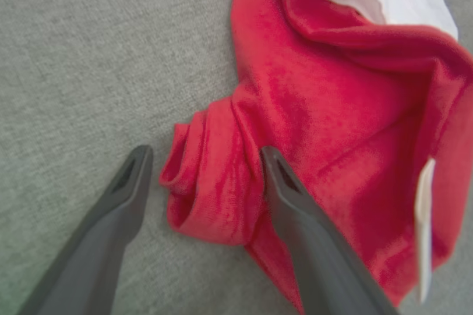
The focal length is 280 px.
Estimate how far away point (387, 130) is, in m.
0.11
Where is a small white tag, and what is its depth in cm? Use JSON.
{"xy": [424, 197], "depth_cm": 8.9}
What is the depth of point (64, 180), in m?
0.09
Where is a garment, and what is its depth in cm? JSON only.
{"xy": [357, 93], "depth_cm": 10.6}
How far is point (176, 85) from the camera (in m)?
0.11
